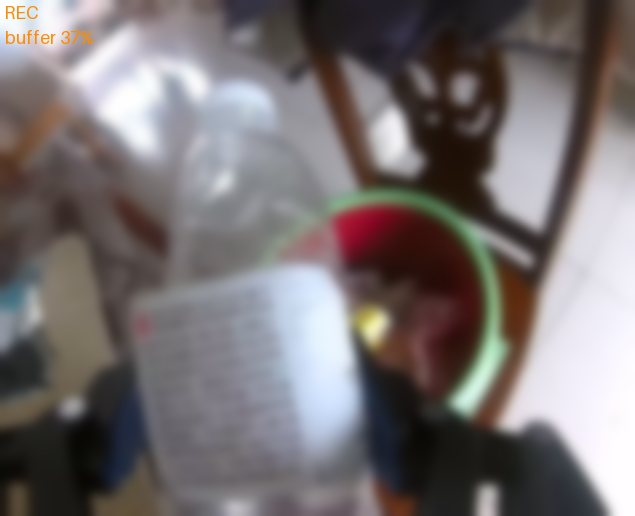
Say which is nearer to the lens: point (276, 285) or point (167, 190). point (276, 285)
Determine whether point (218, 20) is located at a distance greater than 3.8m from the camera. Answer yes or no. no
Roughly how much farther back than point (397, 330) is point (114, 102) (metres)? 2.4m
